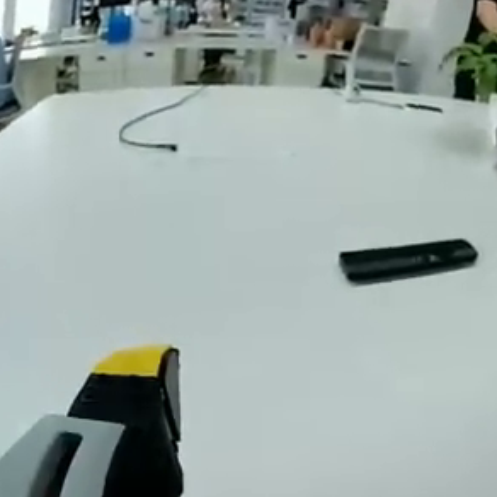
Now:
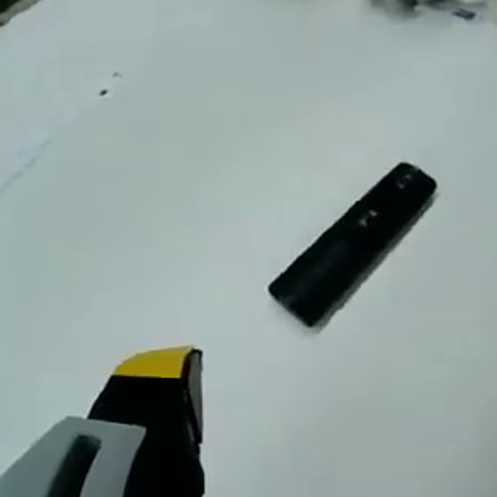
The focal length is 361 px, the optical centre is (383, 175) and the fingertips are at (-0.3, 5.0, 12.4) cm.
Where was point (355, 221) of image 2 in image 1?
[414, 253]
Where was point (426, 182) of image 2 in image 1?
[472, 253]
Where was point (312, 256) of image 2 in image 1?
[376, 254]
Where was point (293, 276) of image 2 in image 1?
[360, 258]
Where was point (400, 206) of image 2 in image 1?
[447, 256]
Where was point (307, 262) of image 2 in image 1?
[371, 256]
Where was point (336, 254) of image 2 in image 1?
[393, 262]
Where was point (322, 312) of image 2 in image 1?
[366, 279]
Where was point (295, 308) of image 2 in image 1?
[350, 275]
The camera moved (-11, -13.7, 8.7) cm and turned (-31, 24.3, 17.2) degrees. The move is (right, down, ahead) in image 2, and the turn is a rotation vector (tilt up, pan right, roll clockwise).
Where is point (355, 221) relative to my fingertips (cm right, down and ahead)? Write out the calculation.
Same point in image 1: (414, 253)
Lens distortion: small
Without the rotation = (414, 253) rotated by (31, -24.3, -17.2) degrees = (245, 62)
Disparity in y = 62 - 221 = -159 px
Pixels from centre = 62 - 175 = -113 px
Depth = (focal length * move down - pixels from centre * move ahead) / disparity = (361 * (-13.7) - (-113) * 8.7) / (-159) = (-4945.7 - (-983.1)) / (-159) = -3962.6 / (-159) = 24.9 cm
Right of the camera = (x - centre x) * depth / focal length = (355 - 383) * 24.9 / 361 = -1.9 cm
Down from the camera = (y - centre y) * depth / focal length = (221 - 175) * 24.9 / 361 = 3.2 cm
Offset = (right, down, depth) - fingertips = (-1.9, 3.2, 24.9) - (-0.3, 5.0, 12.4) = (-1.6, -1.8, 12.5) cm
Between the fingers? no
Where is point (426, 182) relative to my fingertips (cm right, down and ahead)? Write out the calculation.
Same point in image 1: (472, 253)
Lens distortion: small
Without the rotation = (472, 253) rotated by (31, -24.3, -17.2) degrees = (304, 45)
Disparity in y = 45 - 182 = -137 px
Pixels from centre = 45 - 175 = -130 px
Depth = (focal length * move down - pixels from centre * move ahead) / disparity = (361 * (-13.7) - (-130) * 8.7) / (-137) = (-4945.7 - (-1131)) / (-137) = -3814.7 / (-137) = 27.8 cm
Right of the camera = (x - centre x) * depth / focal length = (426 - 383) * 27.8 / 361 = 3.3 cm
Down from the camera = (y - centre y) * depth / focal length = (182 - 175) * 27.8 / 361 = 0.5 cm
Offset = (right, down, depth) - fingertips = (3.3, 0.5, 27.8) - (-0.3, 5.0, 12.4) = (3.6, -4.5, 15.4) cm
Between the fingers? no
